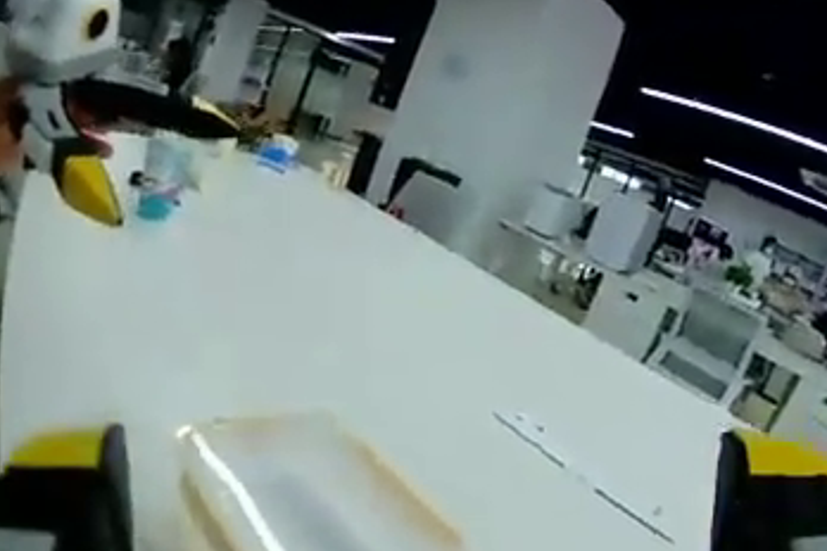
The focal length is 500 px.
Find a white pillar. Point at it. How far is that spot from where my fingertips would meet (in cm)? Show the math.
Where the fingertips would meet: at (457, 425), depth: about 12.8 cm
White pillar: at (519, 46), depth: about 321.2 cm
Forward = object depth - fingertip depth = 321.2 - 12.8 = 308.4 cm
Right of the fingertips: about 69.1 cm
Down from the fingertips: about -124.5 cm
Total distance = sqrt(forward^2 + right^2 + down^2) = sqrt(308.4^2 + 69.1^2 + (-124.5)^2) = 339.7 cm
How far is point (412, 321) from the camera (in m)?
0.862
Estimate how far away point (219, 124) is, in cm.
37.0
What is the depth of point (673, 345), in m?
2.183
